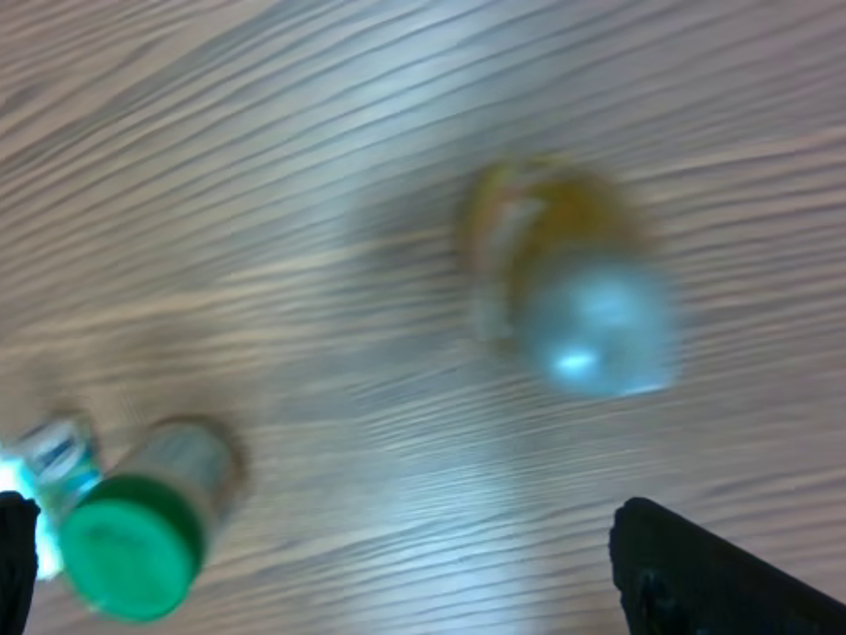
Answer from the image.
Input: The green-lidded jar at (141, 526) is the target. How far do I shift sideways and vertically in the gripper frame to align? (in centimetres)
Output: left: 8.7, then down: 11.8
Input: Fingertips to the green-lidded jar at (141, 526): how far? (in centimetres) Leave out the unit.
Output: 18.7
